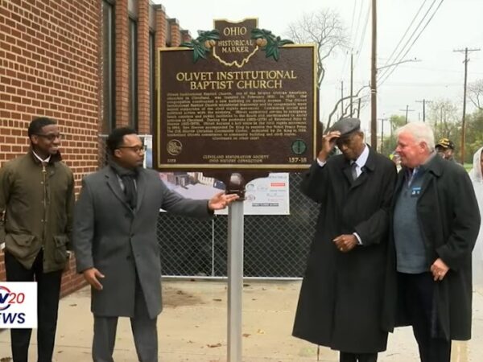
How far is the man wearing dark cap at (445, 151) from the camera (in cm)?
790.6
